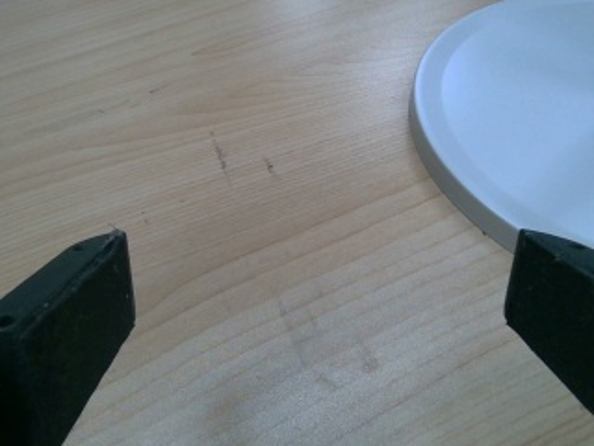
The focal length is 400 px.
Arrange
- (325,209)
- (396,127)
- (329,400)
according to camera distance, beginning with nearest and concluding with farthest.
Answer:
(329,400)
(325,209)
(396,127)

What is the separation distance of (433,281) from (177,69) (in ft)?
0.643

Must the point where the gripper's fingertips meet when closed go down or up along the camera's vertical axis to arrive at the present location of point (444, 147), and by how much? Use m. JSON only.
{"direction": "up", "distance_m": 0.039}

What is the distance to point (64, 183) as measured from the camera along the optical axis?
196 mm

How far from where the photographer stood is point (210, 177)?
192 mm

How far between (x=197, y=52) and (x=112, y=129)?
0.080 meters

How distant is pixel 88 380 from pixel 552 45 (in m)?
0.255

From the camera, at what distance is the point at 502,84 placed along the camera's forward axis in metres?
0.201

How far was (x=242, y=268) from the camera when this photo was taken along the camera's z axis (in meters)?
0.162

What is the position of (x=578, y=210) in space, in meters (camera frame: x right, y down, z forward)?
(0.106, -0.005, 0.157)

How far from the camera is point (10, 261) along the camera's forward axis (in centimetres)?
17.0

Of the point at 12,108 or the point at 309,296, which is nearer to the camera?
the point at 309,296

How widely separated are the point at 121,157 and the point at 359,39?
0.521 ft

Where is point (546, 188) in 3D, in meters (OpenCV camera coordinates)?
(0.098, -0.014, 0.164)

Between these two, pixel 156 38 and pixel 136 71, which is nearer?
pixel 136 71

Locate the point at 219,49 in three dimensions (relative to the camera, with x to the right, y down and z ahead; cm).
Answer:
(-5.0, -11.3, 25.7)

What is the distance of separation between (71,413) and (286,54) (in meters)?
0.229

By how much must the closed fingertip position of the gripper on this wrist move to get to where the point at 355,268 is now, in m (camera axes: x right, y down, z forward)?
(0.019, 0.011, 0.046)

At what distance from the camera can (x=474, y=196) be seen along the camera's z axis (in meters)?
0.162

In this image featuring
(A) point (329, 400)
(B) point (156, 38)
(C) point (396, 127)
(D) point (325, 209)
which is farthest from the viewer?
(B) point (156, 38)

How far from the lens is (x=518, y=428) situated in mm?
124

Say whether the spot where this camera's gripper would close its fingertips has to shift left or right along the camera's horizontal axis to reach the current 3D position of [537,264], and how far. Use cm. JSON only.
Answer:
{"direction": "right", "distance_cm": 4.6}

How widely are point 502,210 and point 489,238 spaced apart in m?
0.012

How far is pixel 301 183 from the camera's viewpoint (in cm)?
18.6

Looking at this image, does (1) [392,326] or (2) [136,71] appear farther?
(2) [136,71]

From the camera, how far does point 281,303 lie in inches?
5.98

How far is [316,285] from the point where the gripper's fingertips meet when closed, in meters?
0.046
